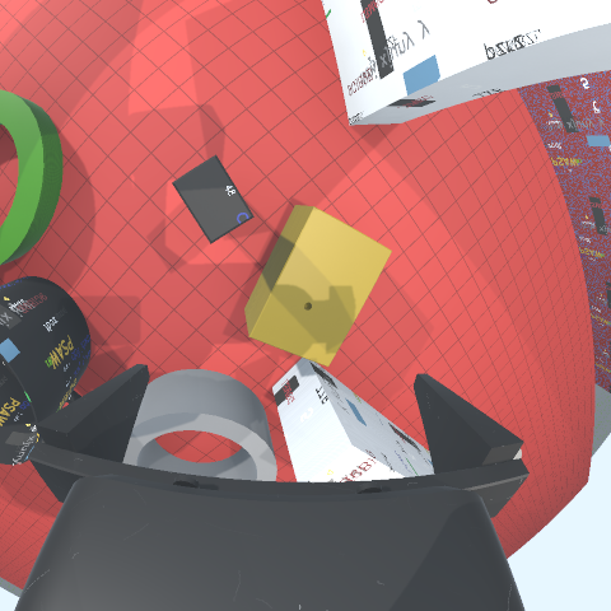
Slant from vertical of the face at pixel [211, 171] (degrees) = 90 deg
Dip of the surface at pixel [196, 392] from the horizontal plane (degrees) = 90 deg
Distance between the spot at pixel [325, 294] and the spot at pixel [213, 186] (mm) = 80 millimetres
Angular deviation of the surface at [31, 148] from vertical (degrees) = 90 deg
